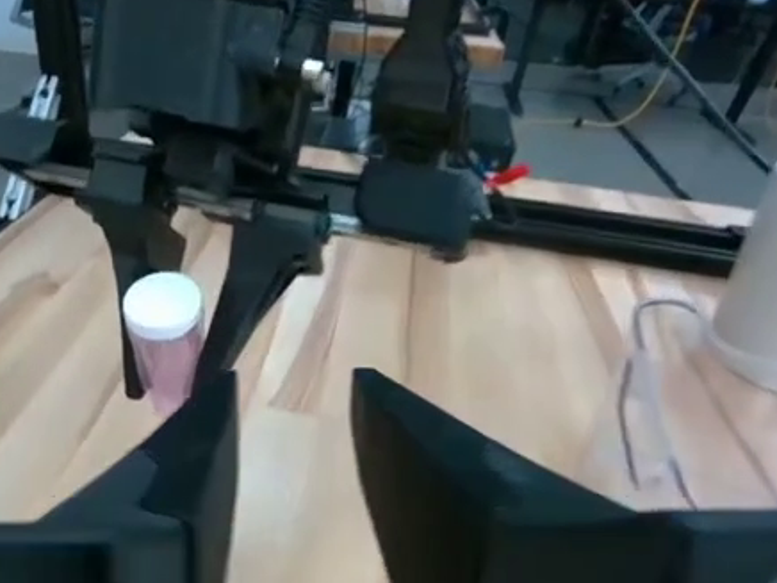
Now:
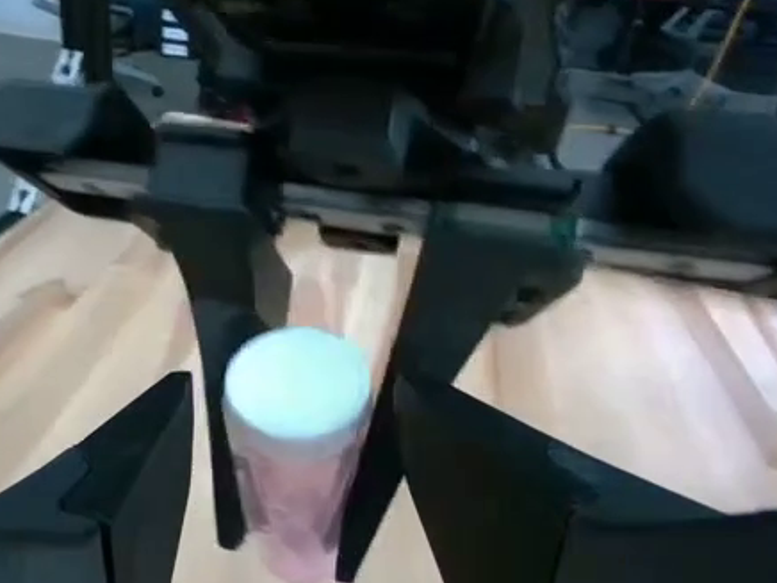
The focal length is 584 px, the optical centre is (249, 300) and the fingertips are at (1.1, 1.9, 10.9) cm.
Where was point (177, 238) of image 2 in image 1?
[104, 217]
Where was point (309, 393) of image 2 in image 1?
[170, 306]
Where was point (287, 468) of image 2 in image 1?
[162, 349]
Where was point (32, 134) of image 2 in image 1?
[16, 151]
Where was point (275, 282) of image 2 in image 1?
[166, 243]
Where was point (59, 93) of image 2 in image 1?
[35, 125]
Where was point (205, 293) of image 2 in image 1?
[118, 250]
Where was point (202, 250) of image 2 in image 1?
[119, 225]
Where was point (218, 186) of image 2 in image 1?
[128, 188]
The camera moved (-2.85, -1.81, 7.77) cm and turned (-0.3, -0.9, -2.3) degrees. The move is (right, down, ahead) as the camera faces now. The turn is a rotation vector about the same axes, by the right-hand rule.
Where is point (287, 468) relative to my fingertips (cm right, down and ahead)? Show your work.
Match in image 1: (162, 349)
Lens distortion: small
Corrected for the turn = (162, 349) rotated by (0.3, 0.9, 2.3) degrees = (170, 342)
Shift in y = 342 − 468 = -126 px
Pixels from centre = 342 − 300 = 42 px
Depth = (focal length × move down − pixels from centre × move ahead) / shift = (584 × (-1.81) − 42 × 7.77) / (-126) = (-1057.04 − 326.34) / (-126) = -1383.38 / (-126) = 11.0 cm
Right of the camera = (x − centre x) × depth / focal length = (287 − 249) × 11.0 / 584 = 0.7 cm
Down from the camera = (y − centre y) × depth / focal length = (468 − 300) × 11.0 / 584 = 3.2 cm
Offset = (right, down, depth) − fingertips = (0.7, 3.2, 11.0) − (1.1, 1.9, 10.9) = (-0.4, 1.3, 0.1) cm
Between the fingers? maybe
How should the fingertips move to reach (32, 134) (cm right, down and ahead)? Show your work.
Match in image 1: (16, 151)
Lens distortion: small, but the point shifts too little to triangulate reliably
Depth ≈ 12.8 cm
Right of the camera = (x − centre x) × depth / focal length = (32 − 249) × 12.8 / 584 = -4.8 cm
Down from the camera = (y − centre y) × depth / focal length = (134 − 300) × 12.8 / 584 = -3.6 cm
Offset = (right, down, depth) − fingertips = (-4.8, -3.6, 12.8) − (1.1, 1.9, 10.9) = (-5.9, -5.5, 1.9) cm
Between the fingers? no
